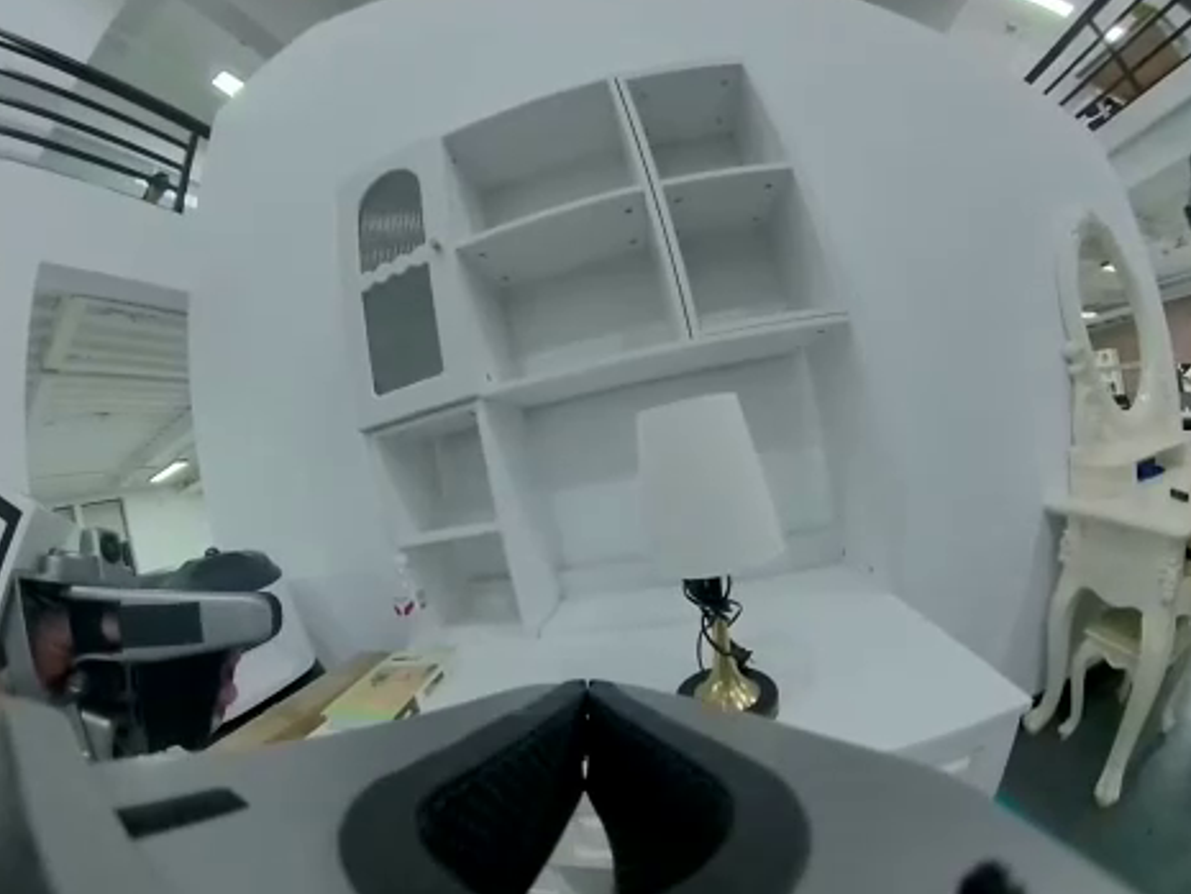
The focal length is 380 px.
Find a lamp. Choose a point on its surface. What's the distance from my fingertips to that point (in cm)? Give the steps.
Where the fingertips would meet: pixel (559, 672), depth ≈ 10.7 cm
Lamp: pixel (700, 490), depth ≈ 36.8 cm
Forward = object depth - fingertip depth = 36.8 - 10.7 = 26.1 cm
Right of the fingertips ≈ 12.1 cm
Down from the fingertips ≈ -5.4 cm
Straight-line distance = sqrt(forward^2 + right^2 + down^2) = sqrt(26.1^2 + 12.1^2 + (-5.4)^2) = 29.3 cm
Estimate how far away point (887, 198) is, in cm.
56.8
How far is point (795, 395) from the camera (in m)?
0.839
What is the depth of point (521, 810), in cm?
7.3
